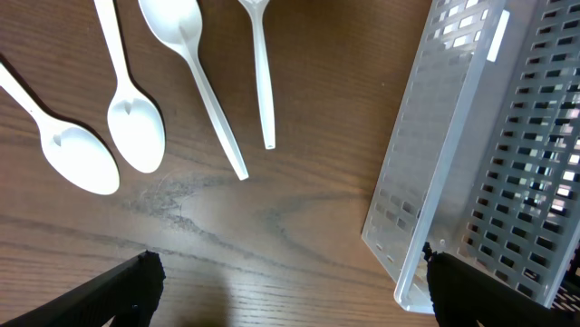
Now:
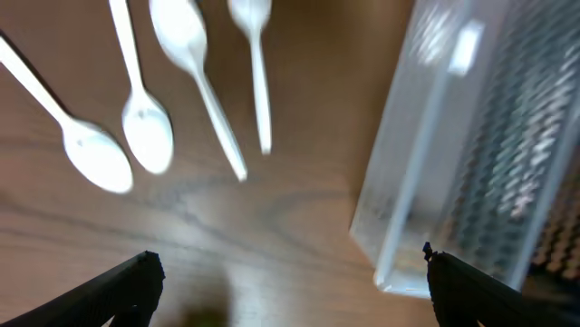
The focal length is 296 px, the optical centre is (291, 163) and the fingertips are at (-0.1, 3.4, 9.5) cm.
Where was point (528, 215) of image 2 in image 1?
[566, 222]
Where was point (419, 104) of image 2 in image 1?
[447, 96]
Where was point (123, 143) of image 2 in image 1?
[108, 140]
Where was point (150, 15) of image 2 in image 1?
out of view
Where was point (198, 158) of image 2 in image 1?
[193, 156]
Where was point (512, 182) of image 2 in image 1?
[547, 183]
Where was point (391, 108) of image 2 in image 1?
[409, 101]
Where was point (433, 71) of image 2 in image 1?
[461, 57]
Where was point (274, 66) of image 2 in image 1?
[277, 55]
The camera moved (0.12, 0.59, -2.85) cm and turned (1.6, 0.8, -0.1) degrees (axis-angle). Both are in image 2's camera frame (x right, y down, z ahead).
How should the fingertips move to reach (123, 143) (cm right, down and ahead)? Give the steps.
Same point in image 1: (108, 140)
Lens distortion: small
Corrected for the turn = (108, 140) rotated by (-1.6, -0.8, 0.1) degrees = (103, 148)
Shift in x = 103 − 123 = -20 px
Pixels from centre = 103 − 291 = -188 px
Depth = (focal length × move right − pixels from centre × move ahead) / shift = (296 × 0.12 − (-188) × (-2.85)) / (-20) = (35.52 − 535.8) / (-20) = -500.28 / (-20) = 25.0 cm
Right of the camera ≈ -14.4 cm
Down from the camera ≈ -1.8 cm
From the fingertips = (right, down, depth) − fingertips = (-14.4, -1.8, 25.0) − (-0.1, 3.4, 9.5) = (-14.3, -5.2, 15.5) cm
Between the fingers? no
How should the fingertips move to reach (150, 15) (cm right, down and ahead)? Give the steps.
Same point in image 1: out of view, so can't triangulate
Depth ≈ 24.0 cm
Right of the camera ≈ -11.6 cm
Down from the camera ≈ -12.1 cm
From the fingertips = (right, down, depth) − fingertips = (-11.6, -12.1, 24.0) − (-0.1, 3.4, 9.5) = (-11.5, -15.5, 14.5) cm
Between the fingers? no
